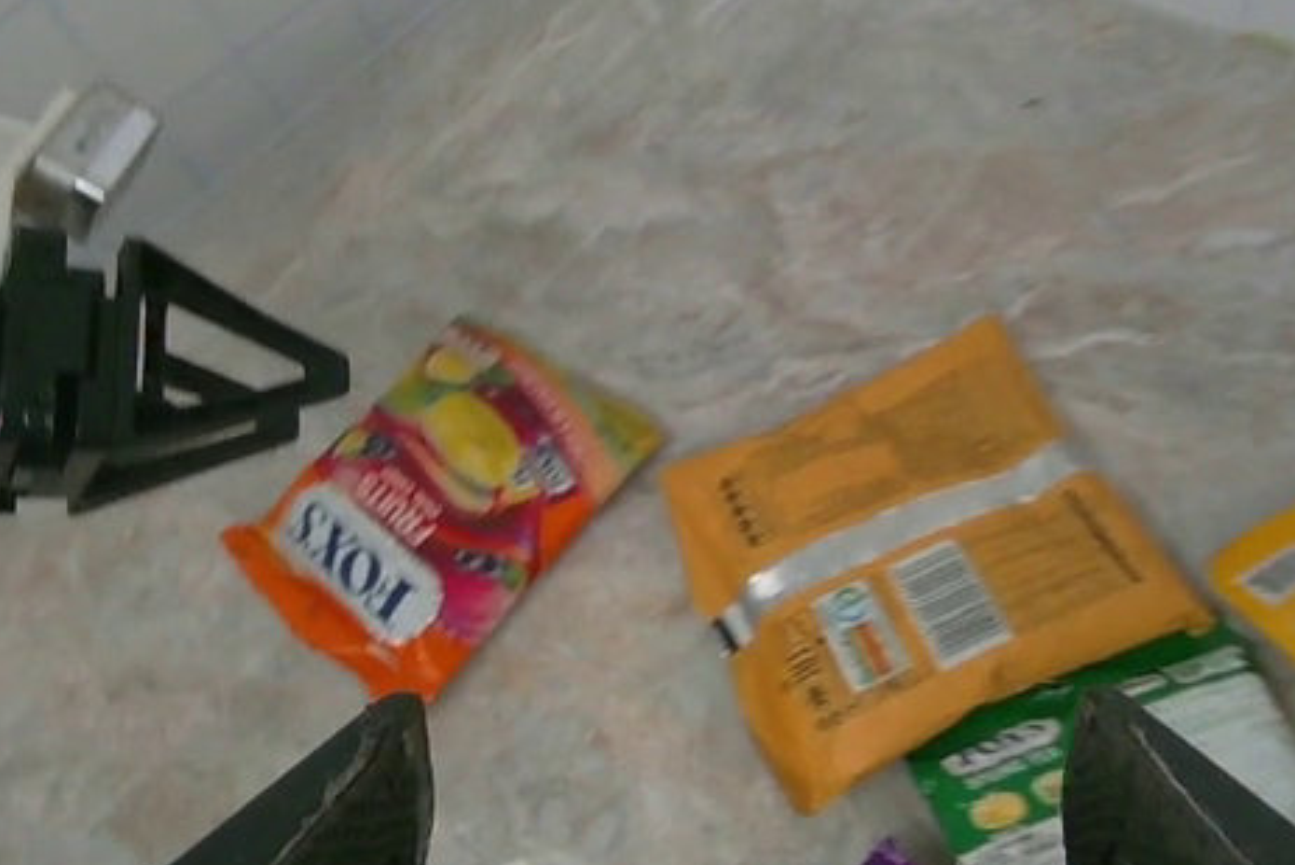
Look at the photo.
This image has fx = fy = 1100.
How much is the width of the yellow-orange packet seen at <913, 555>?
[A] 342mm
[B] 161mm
B
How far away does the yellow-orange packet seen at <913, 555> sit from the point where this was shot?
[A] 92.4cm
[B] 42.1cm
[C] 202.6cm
B
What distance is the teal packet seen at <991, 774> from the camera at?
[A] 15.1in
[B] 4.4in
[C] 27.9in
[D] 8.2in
A
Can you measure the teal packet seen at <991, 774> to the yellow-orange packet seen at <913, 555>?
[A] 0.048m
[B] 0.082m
B
